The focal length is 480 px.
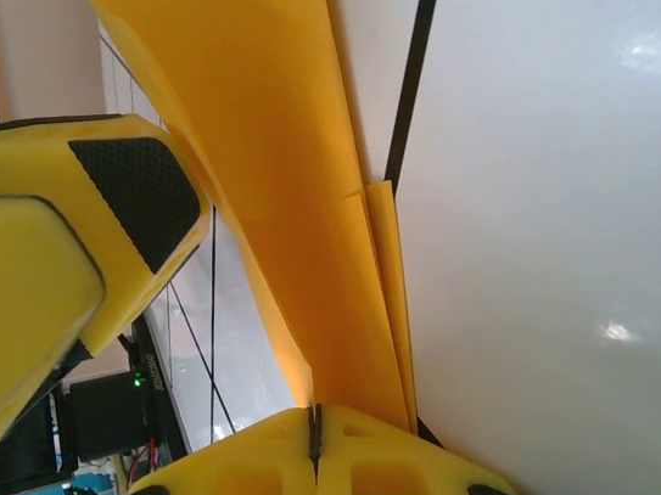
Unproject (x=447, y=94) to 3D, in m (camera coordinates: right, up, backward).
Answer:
(0.016, 0.021, -0.068)

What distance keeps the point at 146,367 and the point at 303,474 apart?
36.6cm

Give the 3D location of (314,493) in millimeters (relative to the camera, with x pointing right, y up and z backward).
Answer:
(-2, -31, -61)

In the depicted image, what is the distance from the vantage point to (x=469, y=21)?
6.3cm

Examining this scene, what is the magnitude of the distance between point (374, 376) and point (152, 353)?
1.183 ft

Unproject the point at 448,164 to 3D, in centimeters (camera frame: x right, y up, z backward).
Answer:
(1.7, 1.2, -6.9)

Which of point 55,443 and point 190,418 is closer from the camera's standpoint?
point 190,418

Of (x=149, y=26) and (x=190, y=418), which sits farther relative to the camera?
(x=190, y=418)

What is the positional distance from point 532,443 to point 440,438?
20 millimetres

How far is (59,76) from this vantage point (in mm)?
507

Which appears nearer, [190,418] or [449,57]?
[449,57]

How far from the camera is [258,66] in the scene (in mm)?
87

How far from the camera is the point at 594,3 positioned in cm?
4.9

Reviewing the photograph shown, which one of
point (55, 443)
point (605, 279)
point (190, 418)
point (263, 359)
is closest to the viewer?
point (605, 279)

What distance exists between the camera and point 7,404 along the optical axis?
0.193ft

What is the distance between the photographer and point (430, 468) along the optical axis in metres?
0.067

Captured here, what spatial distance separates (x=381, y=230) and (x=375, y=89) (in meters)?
0.024

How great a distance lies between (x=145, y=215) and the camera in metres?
0.089

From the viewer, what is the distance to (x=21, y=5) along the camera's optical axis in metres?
0.468

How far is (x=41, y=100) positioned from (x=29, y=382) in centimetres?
55.9

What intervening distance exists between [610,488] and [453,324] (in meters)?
0.027

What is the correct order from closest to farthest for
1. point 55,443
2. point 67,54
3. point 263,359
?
point 263,359 → point 55,443 → point 67,54

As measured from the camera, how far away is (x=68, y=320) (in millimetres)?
60
